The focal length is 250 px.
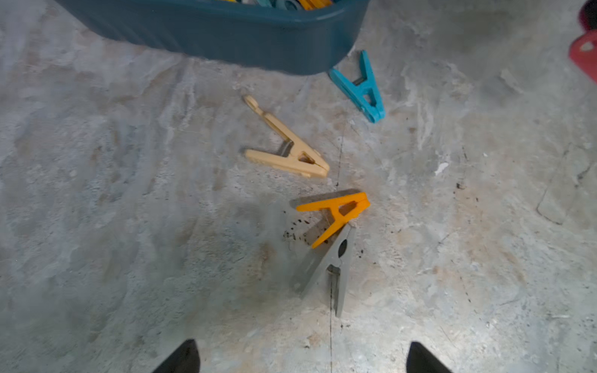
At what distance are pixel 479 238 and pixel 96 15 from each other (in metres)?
0.290

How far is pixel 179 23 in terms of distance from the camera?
15.7 centimetres

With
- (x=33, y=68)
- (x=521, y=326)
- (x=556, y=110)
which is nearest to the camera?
(x=521, y=326)

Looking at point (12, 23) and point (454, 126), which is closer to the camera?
point (454, 126)

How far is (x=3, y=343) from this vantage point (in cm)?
17.6

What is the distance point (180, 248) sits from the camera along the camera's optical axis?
0.180 metres

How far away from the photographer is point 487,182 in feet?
0.571

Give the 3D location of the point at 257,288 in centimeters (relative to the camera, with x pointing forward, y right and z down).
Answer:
(17.1, -2.9, 6.6)

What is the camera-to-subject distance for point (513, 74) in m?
0.187

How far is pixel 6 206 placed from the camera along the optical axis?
0.194m

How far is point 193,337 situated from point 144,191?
104mm

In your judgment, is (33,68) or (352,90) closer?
(352,90)

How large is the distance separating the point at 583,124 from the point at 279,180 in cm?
21.6

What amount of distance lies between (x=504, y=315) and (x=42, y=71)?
1.256ft

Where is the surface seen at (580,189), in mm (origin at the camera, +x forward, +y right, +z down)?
(169, 191, 2)

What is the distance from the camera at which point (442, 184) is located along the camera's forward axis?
0.176 m

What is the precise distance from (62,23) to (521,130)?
365 millimetres

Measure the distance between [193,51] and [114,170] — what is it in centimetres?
10.1

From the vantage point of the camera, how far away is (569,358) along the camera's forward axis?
0.495ft

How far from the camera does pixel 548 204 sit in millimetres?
169

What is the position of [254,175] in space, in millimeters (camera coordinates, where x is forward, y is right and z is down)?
(186, -32, -7)

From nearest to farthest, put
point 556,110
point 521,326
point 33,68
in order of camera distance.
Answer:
point 521,326 < point 556,110 < point 33,68
